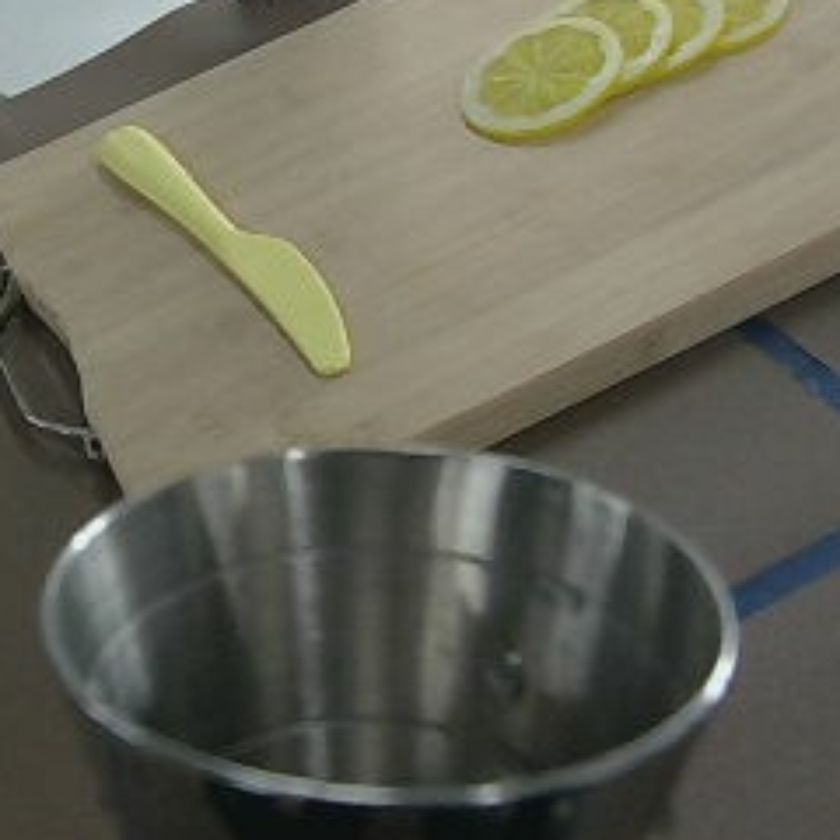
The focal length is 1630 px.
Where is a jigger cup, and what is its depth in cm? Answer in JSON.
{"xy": [393, 687], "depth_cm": 19.8}
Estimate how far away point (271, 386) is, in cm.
49.2
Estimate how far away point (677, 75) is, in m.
0.56
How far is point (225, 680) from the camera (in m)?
0.20
